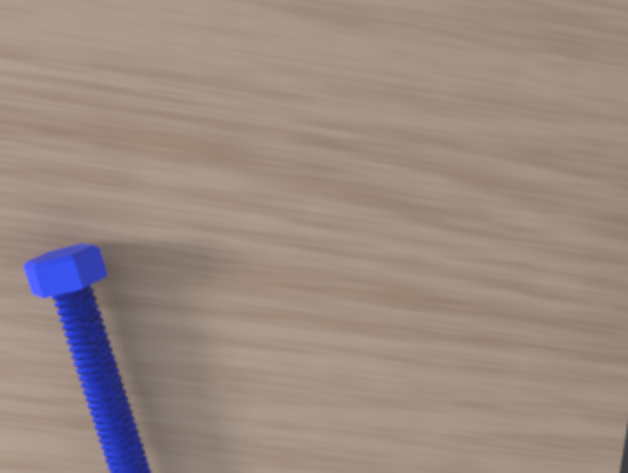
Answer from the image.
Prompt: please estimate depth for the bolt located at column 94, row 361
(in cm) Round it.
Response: 21

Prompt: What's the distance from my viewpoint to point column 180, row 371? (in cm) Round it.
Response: 22

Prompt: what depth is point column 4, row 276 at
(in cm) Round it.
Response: 21

